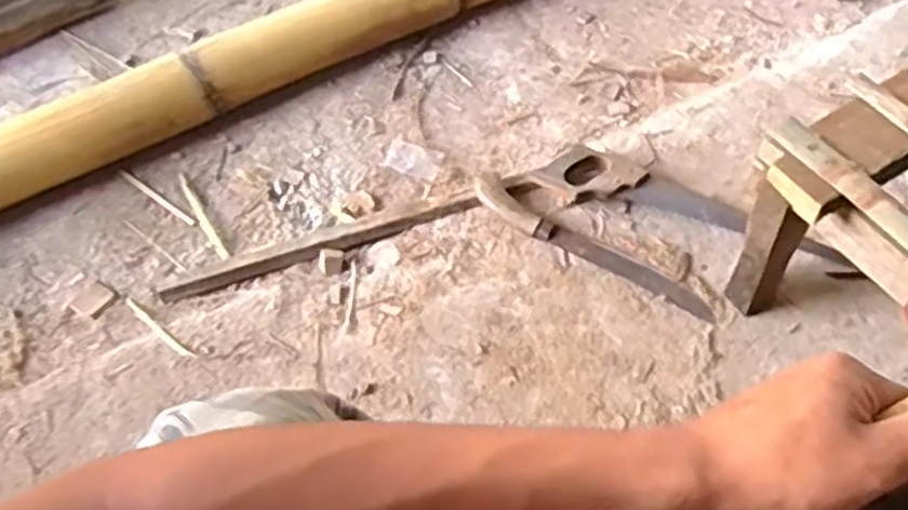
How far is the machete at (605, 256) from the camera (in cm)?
106.4
